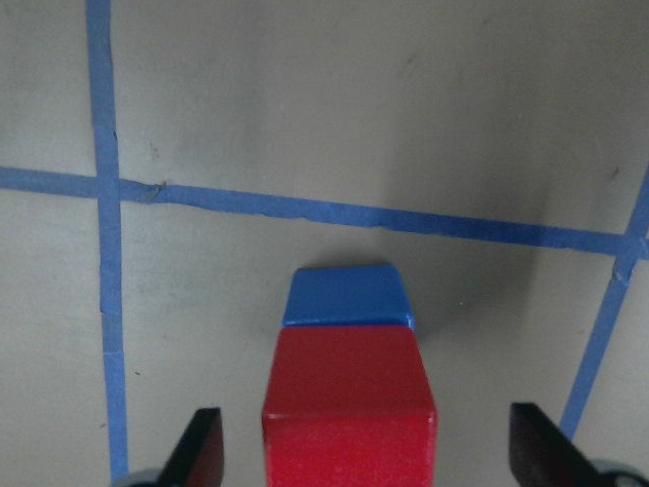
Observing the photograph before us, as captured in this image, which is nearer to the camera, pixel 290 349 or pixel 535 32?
pixel 290 349

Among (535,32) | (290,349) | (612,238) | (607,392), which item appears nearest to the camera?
(290,349)

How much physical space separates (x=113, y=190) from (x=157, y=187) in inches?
0.78

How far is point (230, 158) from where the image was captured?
205 millimetres

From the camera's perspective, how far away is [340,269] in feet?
0.714

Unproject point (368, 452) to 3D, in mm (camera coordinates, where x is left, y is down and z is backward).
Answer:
(-12, 59, -136)

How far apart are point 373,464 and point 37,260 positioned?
7.08 inches

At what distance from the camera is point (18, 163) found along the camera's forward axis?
0.682ft

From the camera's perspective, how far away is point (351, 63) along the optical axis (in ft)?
0.628

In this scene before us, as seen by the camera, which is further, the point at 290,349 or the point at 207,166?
the point at 207,166

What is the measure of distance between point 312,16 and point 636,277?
0.608 ft

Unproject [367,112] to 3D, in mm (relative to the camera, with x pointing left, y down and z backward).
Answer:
(-18, -54, -198)

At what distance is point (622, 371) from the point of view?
0.778ft

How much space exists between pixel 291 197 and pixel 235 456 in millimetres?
149

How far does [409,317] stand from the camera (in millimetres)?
177

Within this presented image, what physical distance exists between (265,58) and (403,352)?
0.126 meters

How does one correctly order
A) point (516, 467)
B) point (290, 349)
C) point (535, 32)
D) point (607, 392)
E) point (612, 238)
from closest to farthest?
point (516, 467), point (290, 349), point (535, 32), point (612, 238), point (607, 392)

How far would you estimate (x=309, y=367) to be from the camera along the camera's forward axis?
15.5cm

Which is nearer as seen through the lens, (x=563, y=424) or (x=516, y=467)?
(x=516, y=467)

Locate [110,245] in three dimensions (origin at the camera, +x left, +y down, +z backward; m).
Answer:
(0.098, 0.001, -0.220)

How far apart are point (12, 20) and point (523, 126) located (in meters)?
0.210

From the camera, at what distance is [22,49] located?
19.2 cm

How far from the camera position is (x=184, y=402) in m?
0.248
